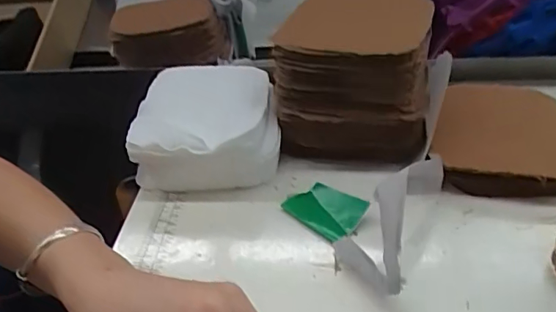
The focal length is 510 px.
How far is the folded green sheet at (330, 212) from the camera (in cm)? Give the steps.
Edges: (293, 195), (352, 234)
Physical size ~ 5.5 cm
Size in pixels = sqrt((352 - 293)**2 + (234 - 195)**2) = 71 px
Depth = focal length * physical size / size in pixels = 510 * 5.5 / 71 = 39.5 cm
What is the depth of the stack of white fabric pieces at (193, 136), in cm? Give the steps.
Edges: (126, 137), (281, 136)
Physical size ~ 14.3 cm
Size in pixels = sqrt((281 - 126)**2 + (137 - 136)**2) = 155 px
Depth = focal length * physical size / size in pixels = 510 * 14.3 / 155 = 47.1 cm
